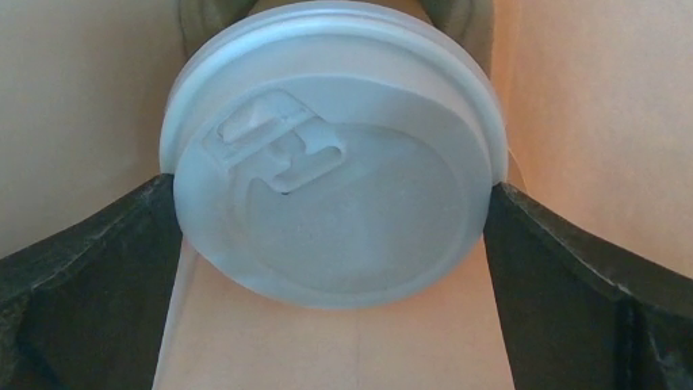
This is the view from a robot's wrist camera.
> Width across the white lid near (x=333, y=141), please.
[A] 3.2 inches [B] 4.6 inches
[A]
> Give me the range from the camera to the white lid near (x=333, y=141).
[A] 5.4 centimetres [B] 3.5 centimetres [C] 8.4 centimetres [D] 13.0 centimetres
[D]
